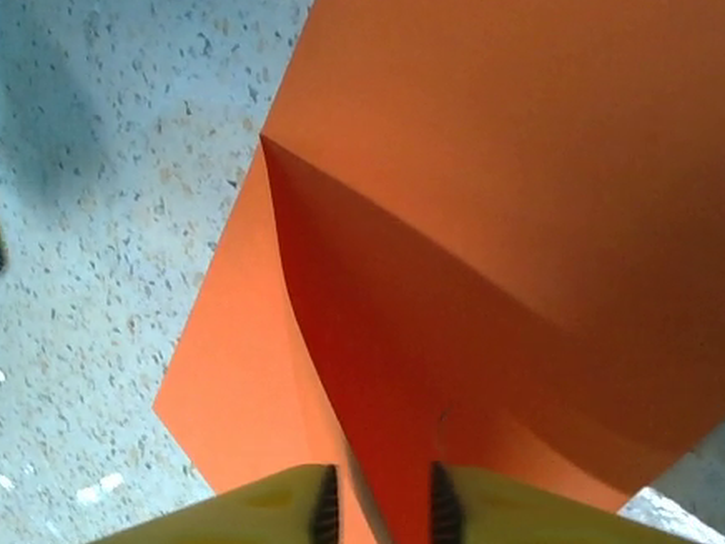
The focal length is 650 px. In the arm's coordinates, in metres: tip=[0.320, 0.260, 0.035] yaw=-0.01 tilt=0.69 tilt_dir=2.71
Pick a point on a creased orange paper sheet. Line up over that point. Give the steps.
Creased orange paper sheet: at (579, 168)
Where the gripper would land: (471, 433)
Gap right in the image: about 0.017 m
Gap up in the image: about 0.046 m
Image right, in the arm's axes = (cos(yaw), sin(yaw)) = (cos(-0.01), sin(-0.01)) = (1.000, -0.010)
Image up, in the arm's axes = (-sin(yaw), cos(yaw)) = (0.010, 1.000)
Move = gap right * image right + gap up * image up = 0.017 * (1.000, -0.010) + 0.046 * (0.010, 1.000) = (0.017, 0.046) m
New position = tip + move = (0.320, 0.260) + (0.017, 0.046) = (0.337, 0.306) m
Distance to move = sqrt(0.017^2 + 0.046^2) = 0.049 m
Already lined up (within 0.02 m)? 0.049 >= 0.02, so no
